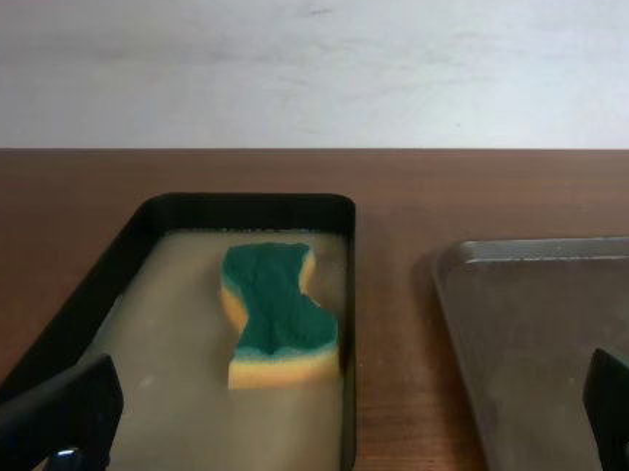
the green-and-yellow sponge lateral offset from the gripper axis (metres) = 0.04 to the left
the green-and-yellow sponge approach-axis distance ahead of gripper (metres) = 0.15
